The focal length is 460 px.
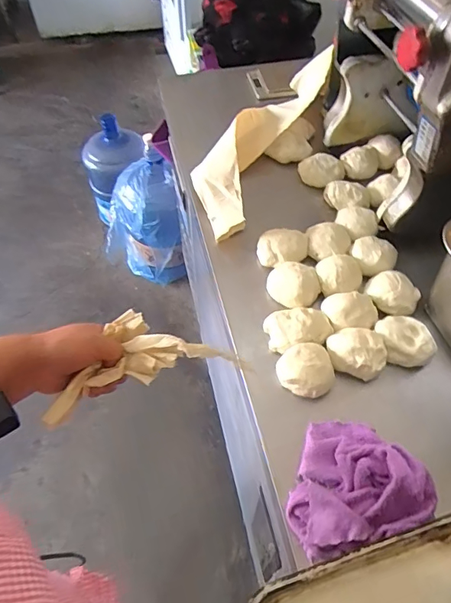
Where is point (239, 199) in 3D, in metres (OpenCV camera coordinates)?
(0.023, -0.163, 0.716)

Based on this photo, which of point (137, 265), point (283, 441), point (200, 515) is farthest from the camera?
point (137, 265)

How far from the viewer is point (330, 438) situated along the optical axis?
1.802 ft

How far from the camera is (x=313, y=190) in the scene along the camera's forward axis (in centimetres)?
85.0

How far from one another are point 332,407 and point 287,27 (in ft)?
3.86

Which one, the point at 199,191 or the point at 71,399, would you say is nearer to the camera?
the point at 71,399

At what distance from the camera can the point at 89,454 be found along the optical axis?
1.38m

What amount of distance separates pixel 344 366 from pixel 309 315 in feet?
0.27

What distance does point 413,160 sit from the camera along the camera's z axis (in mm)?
629

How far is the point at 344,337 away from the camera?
60.5 cm

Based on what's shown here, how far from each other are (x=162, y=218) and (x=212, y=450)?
2.388 ft

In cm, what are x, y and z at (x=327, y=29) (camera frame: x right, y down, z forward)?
(31.9, -84.9, 137.1)

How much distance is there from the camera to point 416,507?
49.8 centimetres

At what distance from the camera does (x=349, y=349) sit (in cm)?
59.0

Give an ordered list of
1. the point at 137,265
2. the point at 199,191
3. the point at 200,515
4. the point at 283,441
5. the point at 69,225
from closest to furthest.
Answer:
the point at 283,441 → the point at 199,191 → the point at 200,515 → the point at 137,265 → the point at 69,225

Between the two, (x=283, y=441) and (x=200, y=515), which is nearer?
(x=283, y=441)

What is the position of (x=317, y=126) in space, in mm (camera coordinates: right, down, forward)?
(193, -366, 928)

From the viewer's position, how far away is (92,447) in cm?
138.7

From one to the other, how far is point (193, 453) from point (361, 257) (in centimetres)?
89.8

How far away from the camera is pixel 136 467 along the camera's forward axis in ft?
4.48

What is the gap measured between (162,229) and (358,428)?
1.07 meters

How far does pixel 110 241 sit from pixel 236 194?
3.321 feet

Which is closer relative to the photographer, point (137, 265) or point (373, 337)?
point (373, 337)
